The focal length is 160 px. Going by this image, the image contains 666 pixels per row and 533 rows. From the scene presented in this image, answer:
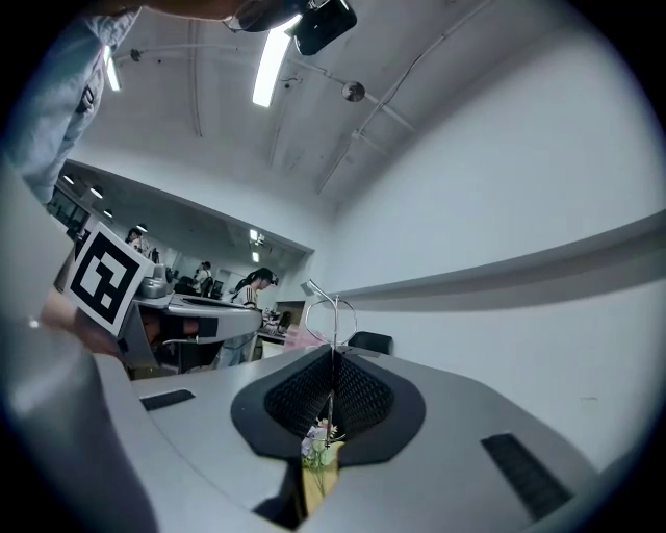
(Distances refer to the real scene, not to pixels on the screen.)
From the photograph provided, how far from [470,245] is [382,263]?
584 millimetres

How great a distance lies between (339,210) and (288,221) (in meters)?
0.829

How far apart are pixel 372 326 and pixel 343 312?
15.77 inches

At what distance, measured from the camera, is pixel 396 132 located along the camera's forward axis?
1.313 metres

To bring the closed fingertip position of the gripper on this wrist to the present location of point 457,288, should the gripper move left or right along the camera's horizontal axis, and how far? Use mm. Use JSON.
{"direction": "right", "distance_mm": 626}

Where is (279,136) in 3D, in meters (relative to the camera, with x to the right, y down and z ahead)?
(-0.728, -1.733, 1.663)

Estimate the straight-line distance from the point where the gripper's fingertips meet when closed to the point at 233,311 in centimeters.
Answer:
10.3

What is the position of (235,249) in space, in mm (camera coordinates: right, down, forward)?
(-3382, -637, 4857)

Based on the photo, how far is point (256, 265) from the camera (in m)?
5.100

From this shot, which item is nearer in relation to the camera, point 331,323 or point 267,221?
point 331,323

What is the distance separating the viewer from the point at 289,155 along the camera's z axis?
2046 millimetres

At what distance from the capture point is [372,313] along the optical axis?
1203 millimetres

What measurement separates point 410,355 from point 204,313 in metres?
0.968

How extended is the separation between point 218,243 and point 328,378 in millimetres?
6077

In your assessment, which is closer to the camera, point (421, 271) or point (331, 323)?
point (421, 271)

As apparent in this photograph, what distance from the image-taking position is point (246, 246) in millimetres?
5007

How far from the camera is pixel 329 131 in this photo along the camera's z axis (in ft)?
5.252

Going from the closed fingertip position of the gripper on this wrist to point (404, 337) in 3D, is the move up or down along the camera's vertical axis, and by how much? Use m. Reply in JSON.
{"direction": "down", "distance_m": 0.370}

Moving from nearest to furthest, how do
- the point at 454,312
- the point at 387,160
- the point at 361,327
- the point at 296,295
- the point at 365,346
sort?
the point at 454,312 → the point at 365,346 → the point at 361,327 → the point at 387,160 → the point at 296,295

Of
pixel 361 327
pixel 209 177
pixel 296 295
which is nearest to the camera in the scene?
pixel 361 327

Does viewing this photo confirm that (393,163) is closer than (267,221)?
Yes

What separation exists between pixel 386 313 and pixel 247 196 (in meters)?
2.286

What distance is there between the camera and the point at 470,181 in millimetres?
594

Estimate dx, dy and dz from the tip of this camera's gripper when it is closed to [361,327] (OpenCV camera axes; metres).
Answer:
(0.233, 0.444, 1.150)

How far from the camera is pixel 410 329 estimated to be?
2.779 feet

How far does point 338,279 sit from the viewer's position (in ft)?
5.308

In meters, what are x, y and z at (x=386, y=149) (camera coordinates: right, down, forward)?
(0.601, -1.371, 1.519)
